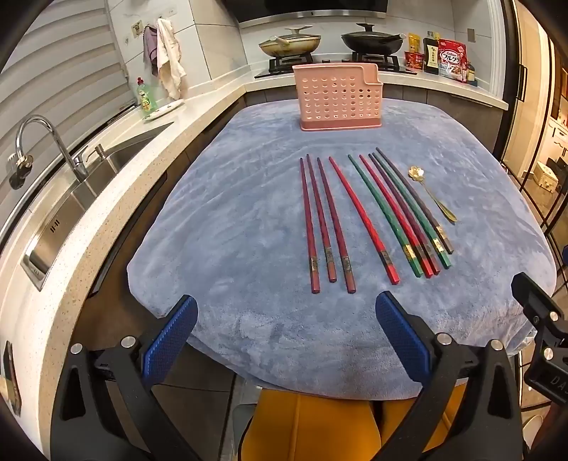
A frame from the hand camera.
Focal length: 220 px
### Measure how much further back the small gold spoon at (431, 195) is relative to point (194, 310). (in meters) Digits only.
0.161

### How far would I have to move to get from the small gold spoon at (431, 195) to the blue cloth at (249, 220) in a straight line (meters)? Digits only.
0.266

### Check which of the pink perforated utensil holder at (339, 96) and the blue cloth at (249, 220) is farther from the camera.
pink perforated utensil holder

